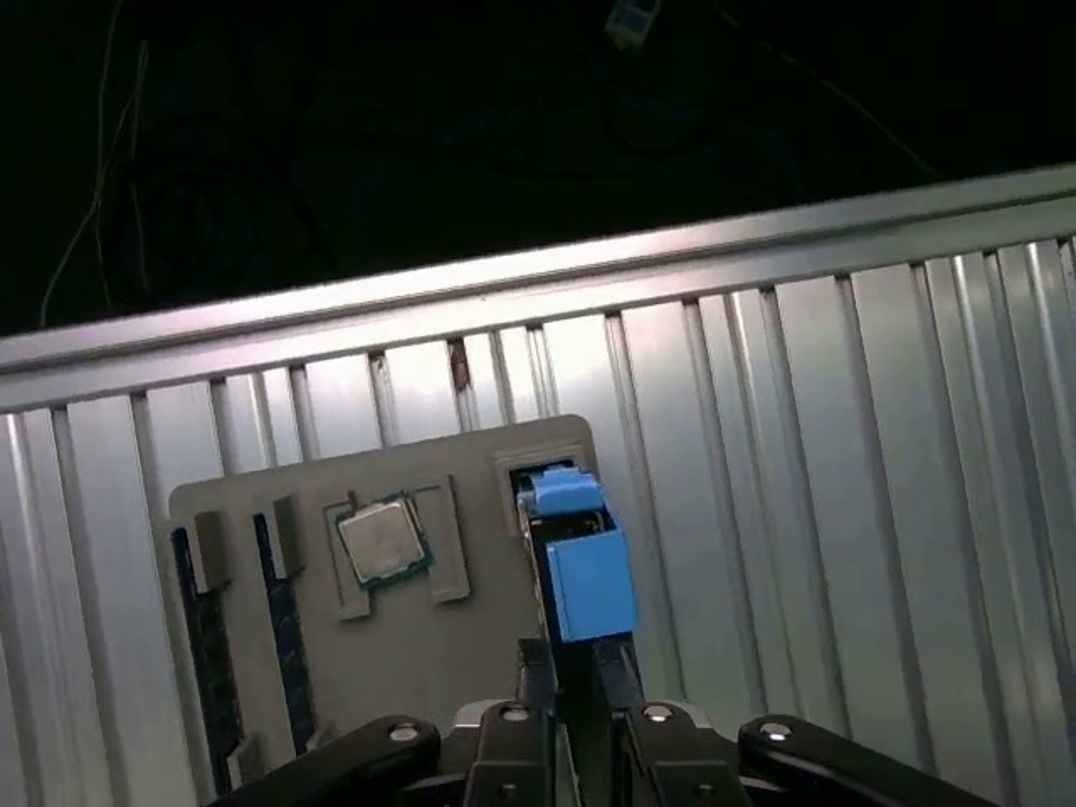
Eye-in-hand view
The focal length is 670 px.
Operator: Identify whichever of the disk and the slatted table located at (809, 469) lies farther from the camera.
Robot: The slatted table is deeper.
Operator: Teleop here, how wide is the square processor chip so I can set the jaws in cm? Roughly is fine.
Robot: 3 centimetres wide.
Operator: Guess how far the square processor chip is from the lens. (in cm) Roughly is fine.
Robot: 31 centimetres from the camera.
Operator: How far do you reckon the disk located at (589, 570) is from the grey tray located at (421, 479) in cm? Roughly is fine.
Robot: Around 16 centimetres.
